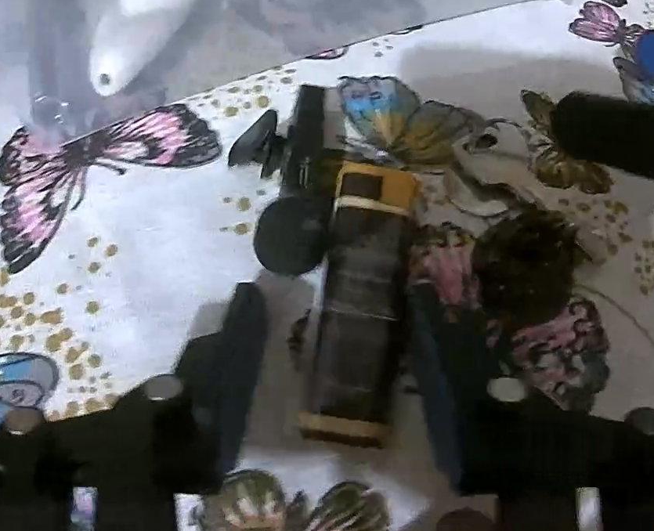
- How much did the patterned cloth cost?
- Can't tell from the photo.
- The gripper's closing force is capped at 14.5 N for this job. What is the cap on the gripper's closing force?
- The closing force is capped at 14.5 N.
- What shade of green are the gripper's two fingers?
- They're dark, nearly black, not green.
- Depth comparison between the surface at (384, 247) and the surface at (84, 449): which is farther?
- That's the surface at (384, 247).
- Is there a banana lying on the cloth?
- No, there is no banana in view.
